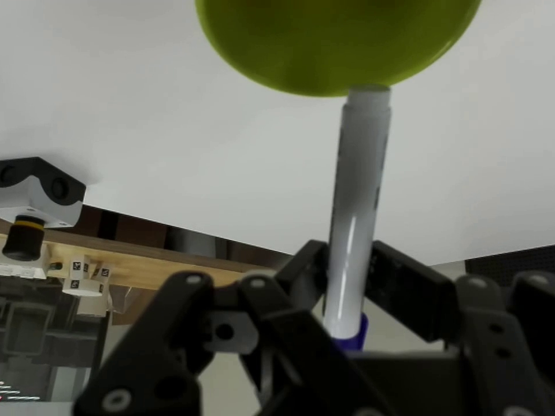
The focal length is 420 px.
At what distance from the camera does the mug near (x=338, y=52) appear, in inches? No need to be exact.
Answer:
7 inches
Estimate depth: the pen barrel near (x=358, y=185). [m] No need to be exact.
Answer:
0.14 metres
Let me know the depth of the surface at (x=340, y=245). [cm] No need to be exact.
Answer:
15 centimetres
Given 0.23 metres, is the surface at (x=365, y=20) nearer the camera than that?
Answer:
yes
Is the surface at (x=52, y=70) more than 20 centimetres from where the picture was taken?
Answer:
yes
